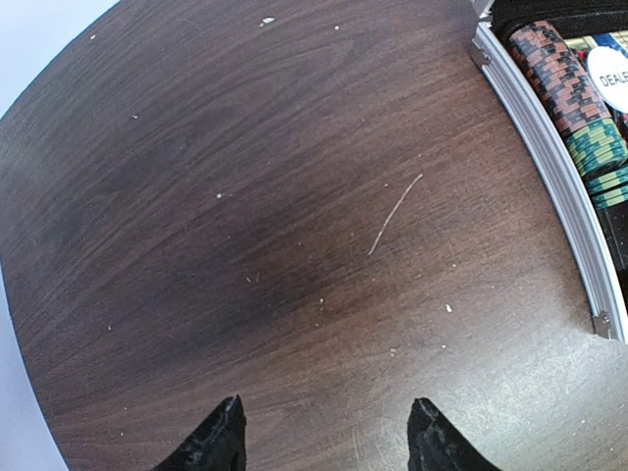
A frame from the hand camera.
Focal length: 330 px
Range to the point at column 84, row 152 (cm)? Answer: 22.5 centimeters
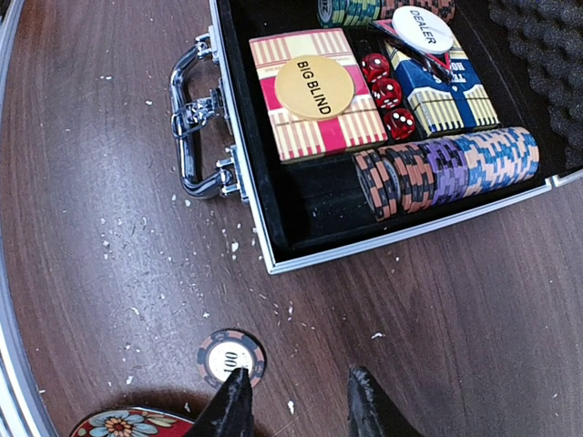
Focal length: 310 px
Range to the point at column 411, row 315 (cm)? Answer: 17.9 centimeters
